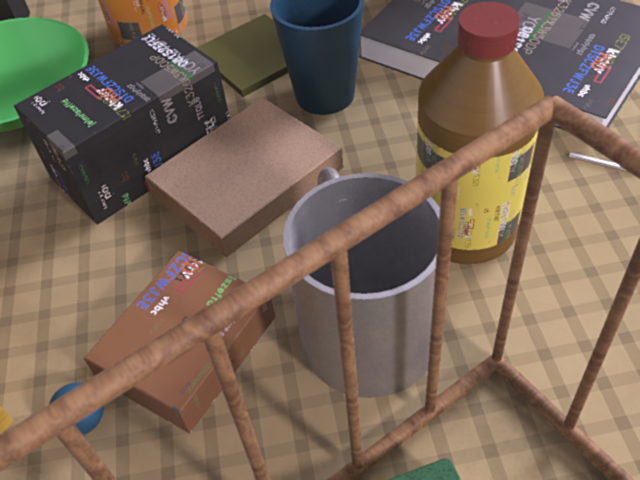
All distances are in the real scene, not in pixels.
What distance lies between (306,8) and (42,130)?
0.21m

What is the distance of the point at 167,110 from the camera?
0.50m

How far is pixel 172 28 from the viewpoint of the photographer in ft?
2.06

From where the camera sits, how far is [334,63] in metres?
0.53

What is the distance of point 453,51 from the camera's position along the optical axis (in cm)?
38.8

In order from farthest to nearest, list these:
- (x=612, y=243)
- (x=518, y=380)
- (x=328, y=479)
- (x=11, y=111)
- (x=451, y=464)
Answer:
(x=11, y=111), (x=612, y=243), (x=518, y=380), (x=328, y=479), (x=451, y=464)

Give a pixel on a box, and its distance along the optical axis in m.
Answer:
[243, 174], 0.503 m

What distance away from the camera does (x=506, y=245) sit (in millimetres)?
465

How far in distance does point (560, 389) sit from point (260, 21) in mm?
404

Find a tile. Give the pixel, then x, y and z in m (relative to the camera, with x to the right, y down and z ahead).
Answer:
[248,55], at (-0.059, -0.153, 0.611)

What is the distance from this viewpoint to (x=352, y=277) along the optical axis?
0.45m

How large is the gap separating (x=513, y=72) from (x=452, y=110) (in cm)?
3.6

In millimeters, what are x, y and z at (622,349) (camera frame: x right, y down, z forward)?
(173, 63, 420)

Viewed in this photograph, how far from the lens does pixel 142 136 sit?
49.5 cm

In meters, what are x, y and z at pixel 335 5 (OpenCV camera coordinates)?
(0.012, -0.175, 0.548)

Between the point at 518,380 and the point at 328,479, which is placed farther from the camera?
the point at 518,380

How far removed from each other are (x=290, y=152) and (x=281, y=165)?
0.045ft

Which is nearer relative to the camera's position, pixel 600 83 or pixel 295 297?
pixel 295 297

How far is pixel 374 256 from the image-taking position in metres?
0.44
